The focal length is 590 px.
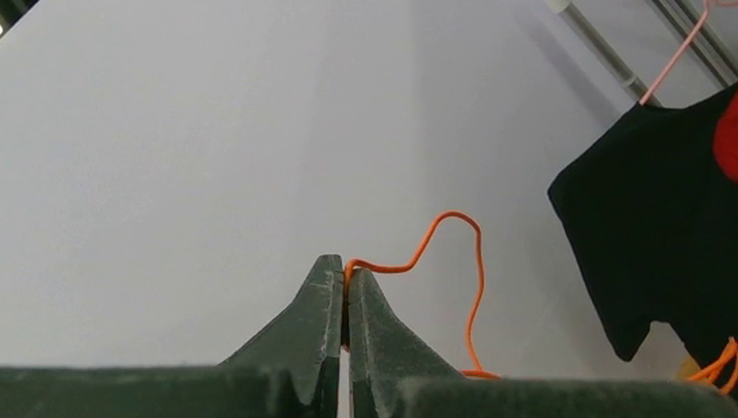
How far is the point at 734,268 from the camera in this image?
0.635 metres

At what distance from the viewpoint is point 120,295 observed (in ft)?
2.005

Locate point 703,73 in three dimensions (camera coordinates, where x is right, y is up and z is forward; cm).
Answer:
(48.8, 19.8, 86.1)

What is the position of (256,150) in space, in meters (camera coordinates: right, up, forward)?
(-0.129, 0.066, 0.659)

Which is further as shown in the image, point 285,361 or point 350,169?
point 350,169

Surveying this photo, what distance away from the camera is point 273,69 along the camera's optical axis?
2.178 feet

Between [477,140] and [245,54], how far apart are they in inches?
12.15

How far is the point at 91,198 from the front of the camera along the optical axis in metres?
0.599

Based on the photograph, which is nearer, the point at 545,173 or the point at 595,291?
the point at 595,291

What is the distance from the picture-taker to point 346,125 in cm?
69.4

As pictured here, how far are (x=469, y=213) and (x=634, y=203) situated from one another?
0.655 ft

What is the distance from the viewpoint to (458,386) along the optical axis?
3.5 centimetres

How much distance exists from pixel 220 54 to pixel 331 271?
56.4 cm

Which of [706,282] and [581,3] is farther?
[581,3]

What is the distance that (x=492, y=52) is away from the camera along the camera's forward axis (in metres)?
0.760

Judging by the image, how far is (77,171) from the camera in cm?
59.5

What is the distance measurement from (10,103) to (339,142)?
1.148ft

